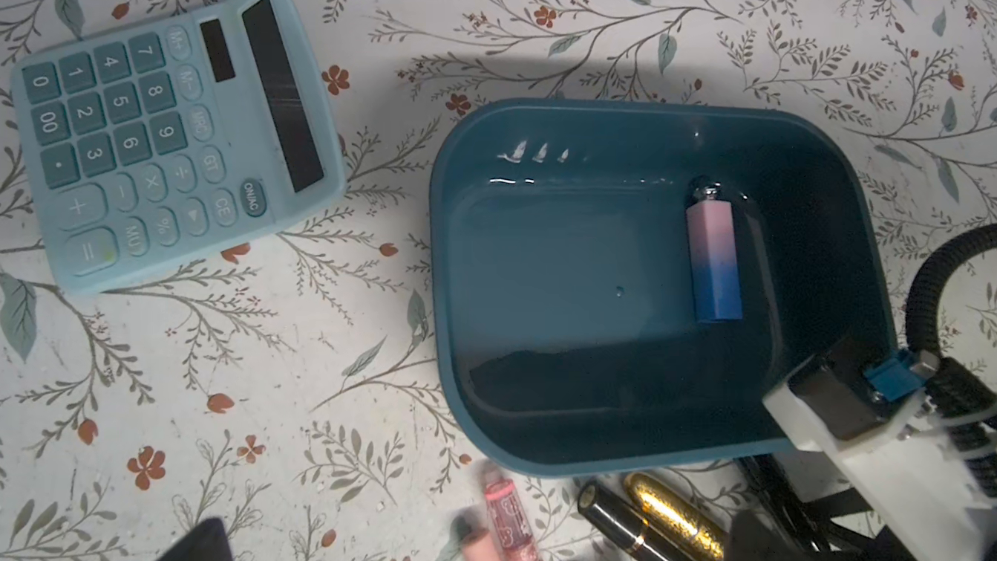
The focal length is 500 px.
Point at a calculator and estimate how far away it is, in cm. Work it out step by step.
Position in the image: (179, 138)
Edge pixels: (32, 188), (324, 86)
Size in the image = √((324 - 32)² + (188 - 86)²) = 309 px
Physical size ≈ 14.7 cm
Distance = focal length × physical size / size in the image = 500 × 14.7 / 309 = 23.8 cm
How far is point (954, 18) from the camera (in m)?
0.423
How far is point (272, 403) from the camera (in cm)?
25.2
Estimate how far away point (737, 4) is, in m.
0.377
